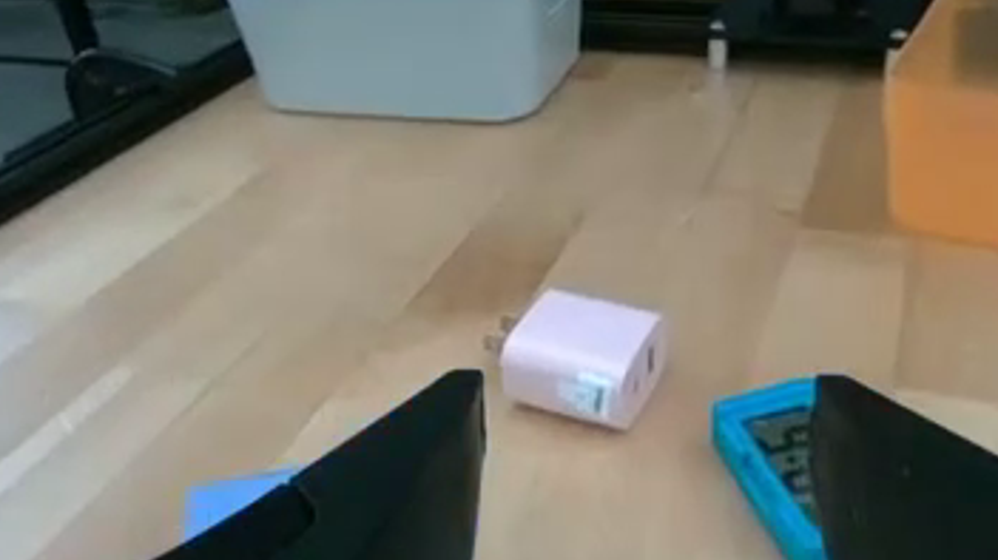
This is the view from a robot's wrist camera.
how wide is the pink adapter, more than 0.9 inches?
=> Yep
